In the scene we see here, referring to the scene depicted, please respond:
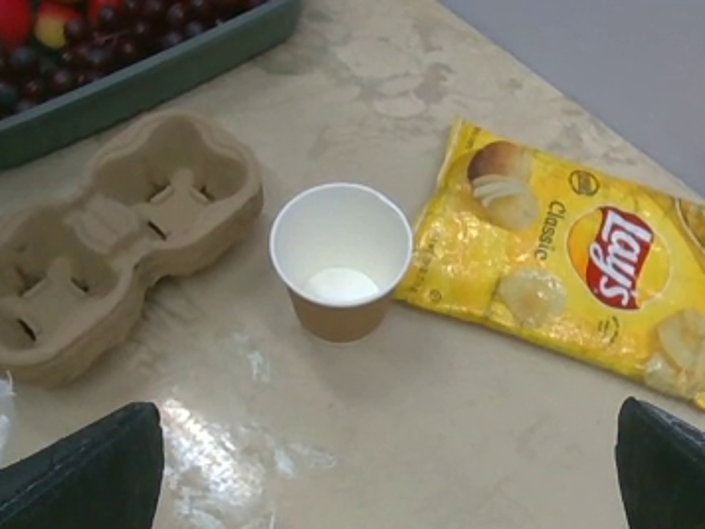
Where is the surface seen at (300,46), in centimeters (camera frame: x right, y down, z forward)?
(-4.4, -18.7, 69.3)

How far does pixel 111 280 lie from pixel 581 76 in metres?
0.410

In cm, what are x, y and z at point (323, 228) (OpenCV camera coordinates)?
(-1.8, -2.3, 52.6)

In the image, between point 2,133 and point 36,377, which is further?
point 2,133

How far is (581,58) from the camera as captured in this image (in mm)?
643

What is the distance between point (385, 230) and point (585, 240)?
16.1 centimetres

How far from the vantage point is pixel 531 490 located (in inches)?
19.72

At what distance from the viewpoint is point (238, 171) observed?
54.5 centimetres

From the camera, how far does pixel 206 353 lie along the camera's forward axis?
1.789 feet

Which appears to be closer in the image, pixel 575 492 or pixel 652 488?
pixel 652 488

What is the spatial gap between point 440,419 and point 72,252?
0.888 feet

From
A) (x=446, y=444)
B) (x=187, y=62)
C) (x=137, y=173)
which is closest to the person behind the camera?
(x=446, y=444)

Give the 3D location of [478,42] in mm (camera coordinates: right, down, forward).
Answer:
(113, -196, 703)

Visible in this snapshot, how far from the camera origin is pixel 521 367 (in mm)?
545

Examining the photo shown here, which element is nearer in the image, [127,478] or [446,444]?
[127,478]

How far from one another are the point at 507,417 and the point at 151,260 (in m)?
0.259

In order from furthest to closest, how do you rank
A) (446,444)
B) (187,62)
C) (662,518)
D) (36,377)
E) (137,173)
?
(187,62) → (137,173) → (446,444) → (36,377) → (662,518)

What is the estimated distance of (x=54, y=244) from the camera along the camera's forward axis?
0.531 m

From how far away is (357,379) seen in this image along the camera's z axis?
53.8cm

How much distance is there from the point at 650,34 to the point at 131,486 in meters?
0.557

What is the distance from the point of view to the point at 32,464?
0.109 m

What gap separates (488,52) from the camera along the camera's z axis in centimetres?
69.8

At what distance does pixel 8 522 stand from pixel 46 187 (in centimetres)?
56.3
